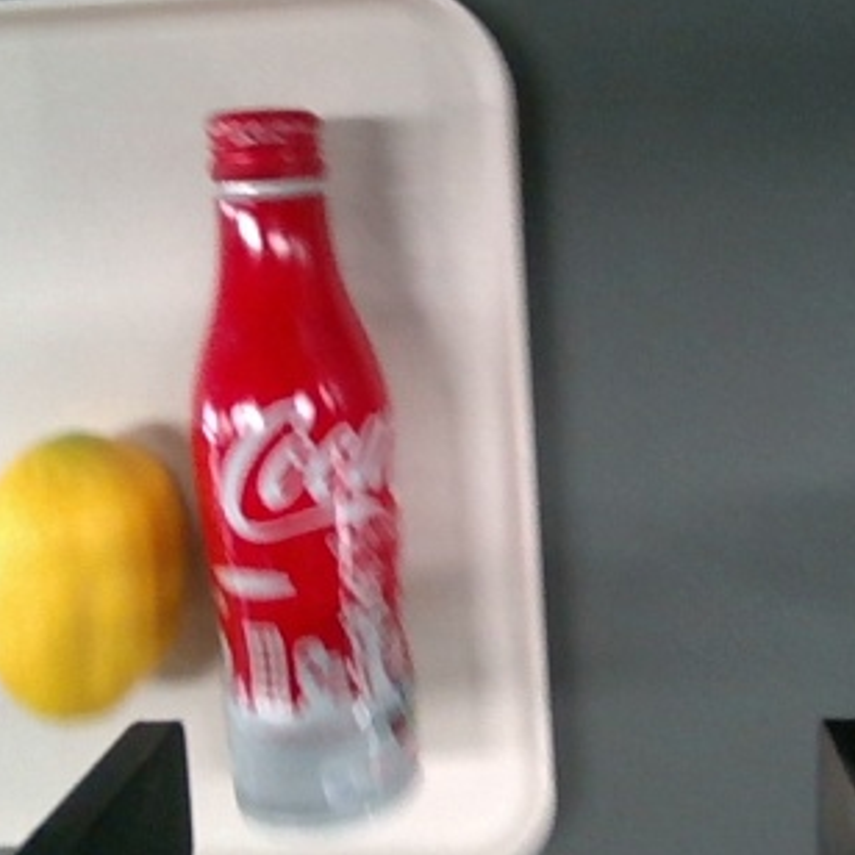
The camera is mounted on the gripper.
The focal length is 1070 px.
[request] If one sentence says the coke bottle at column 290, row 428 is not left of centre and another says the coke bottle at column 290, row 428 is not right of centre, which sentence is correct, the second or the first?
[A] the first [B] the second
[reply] B
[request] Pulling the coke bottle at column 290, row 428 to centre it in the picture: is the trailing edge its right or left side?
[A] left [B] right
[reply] A
